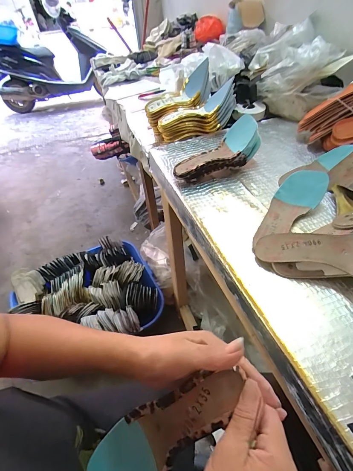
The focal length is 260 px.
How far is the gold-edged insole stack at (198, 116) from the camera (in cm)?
76.6
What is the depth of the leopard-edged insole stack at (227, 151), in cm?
61.2
